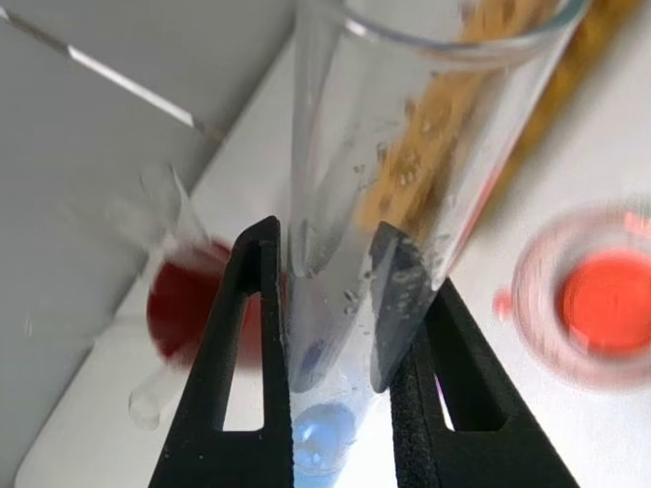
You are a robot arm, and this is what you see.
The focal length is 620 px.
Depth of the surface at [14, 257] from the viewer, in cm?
It's 43.8 centimetres away.
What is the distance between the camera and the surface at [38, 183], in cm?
About 42.2 centimetres from the camera.
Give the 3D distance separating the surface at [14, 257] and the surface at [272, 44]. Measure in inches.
My estimate is 10.2 inches.
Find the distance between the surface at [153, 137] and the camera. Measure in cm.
Approximately 47.1 centimetres.
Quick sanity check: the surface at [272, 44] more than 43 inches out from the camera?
No.
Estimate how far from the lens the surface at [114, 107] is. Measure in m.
About 0.432 metres.
